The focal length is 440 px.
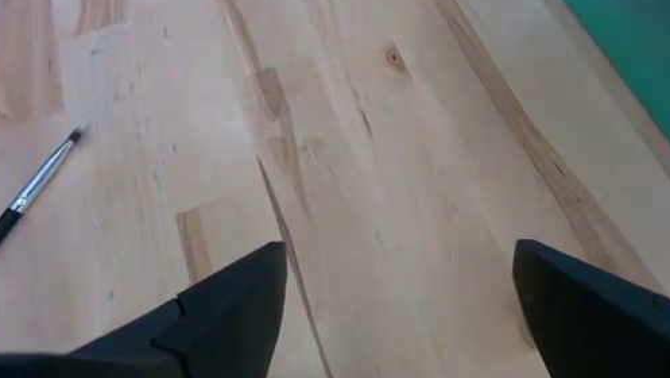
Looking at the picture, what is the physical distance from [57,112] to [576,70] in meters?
0.272

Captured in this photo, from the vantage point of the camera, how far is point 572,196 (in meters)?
0.192

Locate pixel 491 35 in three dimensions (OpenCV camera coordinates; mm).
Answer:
(85, -83, 231)

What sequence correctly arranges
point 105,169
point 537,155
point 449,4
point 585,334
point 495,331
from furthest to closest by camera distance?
point 449,4
point 105,169
point 537,155
point 495,331
point 585,334

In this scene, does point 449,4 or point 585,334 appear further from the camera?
point 449,4

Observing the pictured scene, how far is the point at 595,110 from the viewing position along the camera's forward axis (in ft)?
0.680

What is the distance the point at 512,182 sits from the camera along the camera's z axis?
0.197 m

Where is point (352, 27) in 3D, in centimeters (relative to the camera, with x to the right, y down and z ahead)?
(1.0, -8.9, 24.2)

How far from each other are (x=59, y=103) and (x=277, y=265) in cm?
20.5

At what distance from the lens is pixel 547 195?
193mm

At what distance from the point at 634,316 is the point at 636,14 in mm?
184

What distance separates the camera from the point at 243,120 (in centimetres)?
22.5

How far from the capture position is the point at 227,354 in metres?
0.071

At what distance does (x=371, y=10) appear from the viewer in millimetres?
246

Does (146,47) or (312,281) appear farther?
(146,47)

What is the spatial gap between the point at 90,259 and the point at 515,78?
0.221 meters

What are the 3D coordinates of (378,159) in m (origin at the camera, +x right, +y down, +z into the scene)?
(0.021, -0.014, 0.209)

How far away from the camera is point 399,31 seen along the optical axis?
0.781 ft

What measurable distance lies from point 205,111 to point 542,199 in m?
0.170

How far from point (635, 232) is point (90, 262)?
243 mm

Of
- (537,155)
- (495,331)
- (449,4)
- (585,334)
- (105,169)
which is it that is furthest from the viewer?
(449,4)

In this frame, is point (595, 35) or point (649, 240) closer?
point (649, 240)

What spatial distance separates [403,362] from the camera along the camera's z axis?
173 mm
